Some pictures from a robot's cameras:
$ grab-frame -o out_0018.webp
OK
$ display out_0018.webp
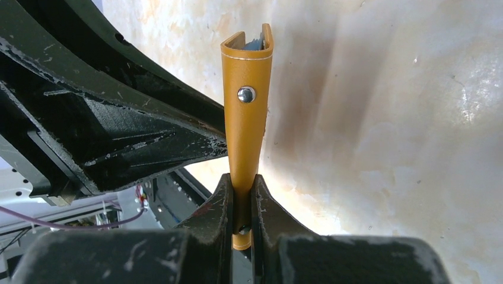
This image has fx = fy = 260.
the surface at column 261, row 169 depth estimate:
214 millimeters.
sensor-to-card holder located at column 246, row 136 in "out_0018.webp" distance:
104 millimeters.
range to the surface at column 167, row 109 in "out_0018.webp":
127 millimeters.
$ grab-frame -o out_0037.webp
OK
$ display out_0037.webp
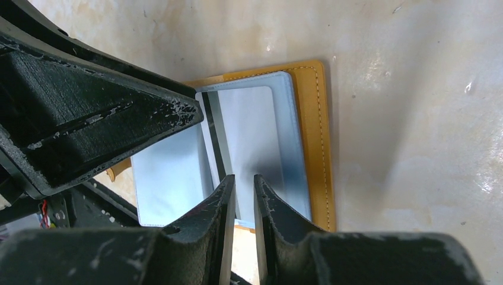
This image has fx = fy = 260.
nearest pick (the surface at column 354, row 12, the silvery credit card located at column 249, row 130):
The surface at column 354, row 12.
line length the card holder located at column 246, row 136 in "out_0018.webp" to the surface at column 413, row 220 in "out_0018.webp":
93 millimeters.
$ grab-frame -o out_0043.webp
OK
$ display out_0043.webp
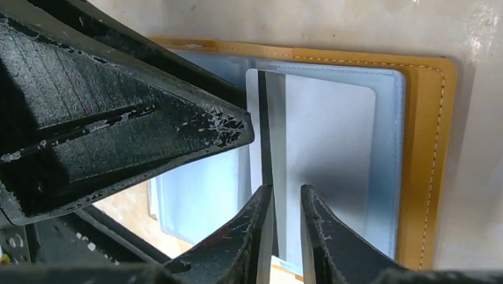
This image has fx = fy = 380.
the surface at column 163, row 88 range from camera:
127 millimeters.
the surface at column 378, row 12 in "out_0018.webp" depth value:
123 millimeters.
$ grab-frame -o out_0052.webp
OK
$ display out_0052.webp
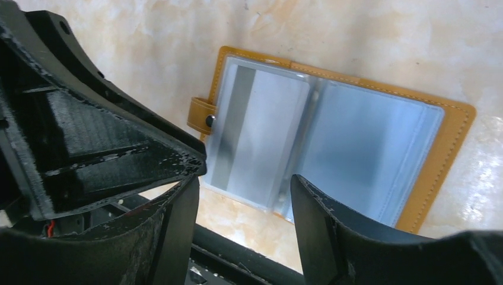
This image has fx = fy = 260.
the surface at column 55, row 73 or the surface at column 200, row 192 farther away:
The surface at column 200, row 192.
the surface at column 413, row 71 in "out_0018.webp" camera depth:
115 millimeters.
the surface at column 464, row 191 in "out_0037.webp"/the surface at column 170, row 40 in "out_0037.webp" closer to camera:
The surface at column 464, row 191 in "out_0037.webp".
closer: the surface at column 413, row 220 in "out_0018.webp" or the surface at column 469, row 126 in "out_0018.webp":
The surface at column 469, row 126 in "out_0018.webp".
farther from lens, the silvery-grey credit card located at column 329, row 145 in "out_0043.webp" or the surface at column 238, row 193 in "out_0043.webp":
The surface at column 238, row 193 in "out_0043.webp".
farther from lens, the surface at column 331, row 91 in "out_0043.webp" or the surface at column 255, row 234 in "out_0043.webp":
The surface at column 331, row 91 in "out_0043.webp".
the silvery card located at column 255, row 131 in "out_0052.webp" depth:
170 millimeters.
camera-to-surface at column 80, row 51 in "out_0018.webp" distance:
131 millimeters.
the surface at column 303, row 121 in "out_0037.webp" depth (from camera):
132 millimeters.
